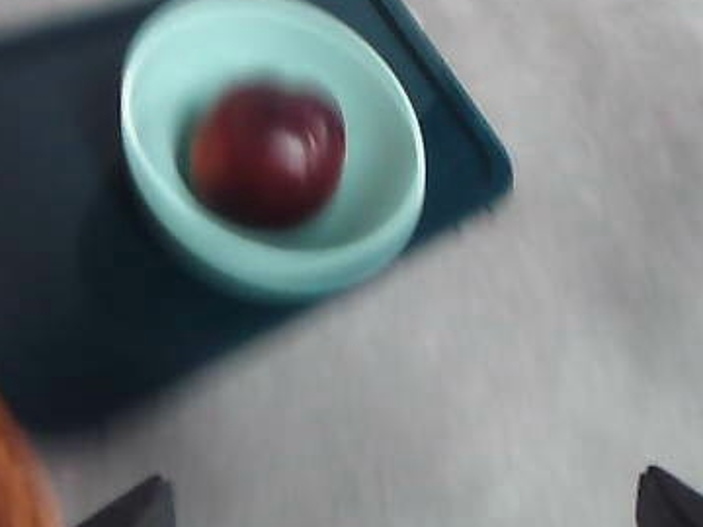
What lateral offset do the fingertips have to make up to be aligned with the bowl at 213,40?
3.2 inches left
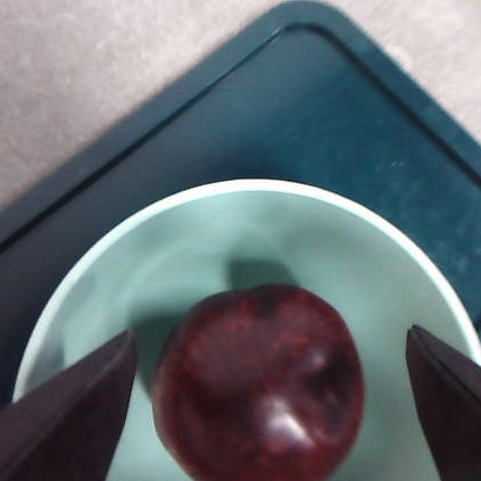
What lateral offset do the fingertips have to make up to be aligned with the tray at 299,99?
0.4 inches right
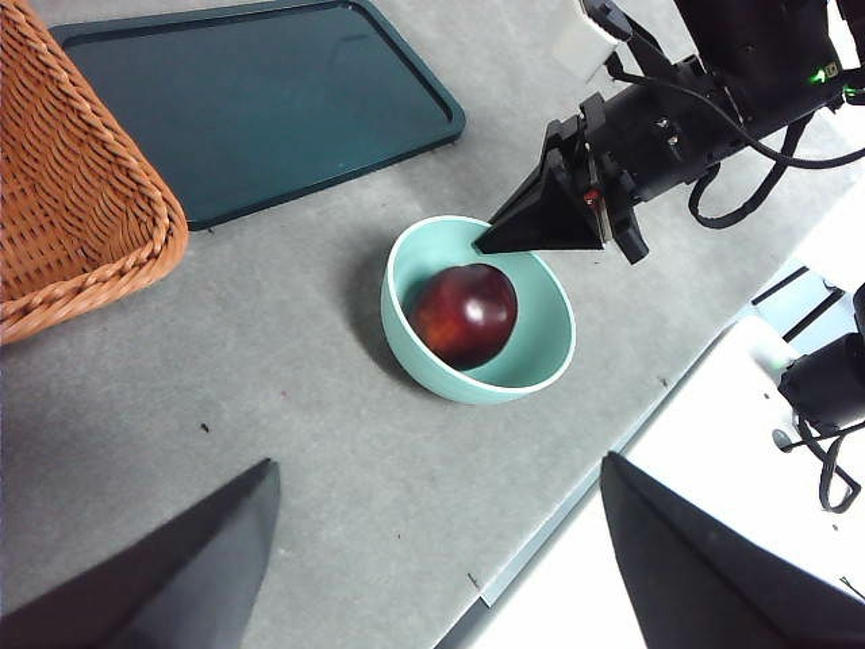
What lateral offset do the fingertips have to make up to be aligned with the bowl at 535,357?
2.2 inches right
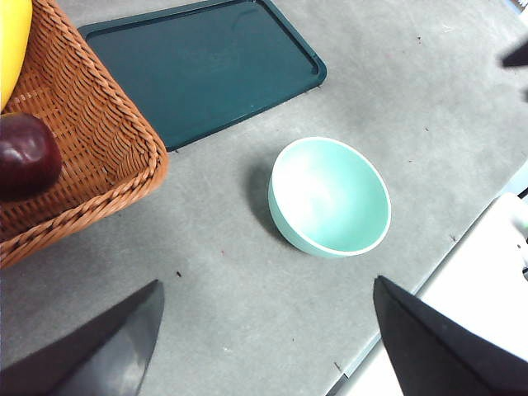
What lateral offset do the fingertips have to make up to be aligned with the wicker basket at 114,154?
5.2 inches left
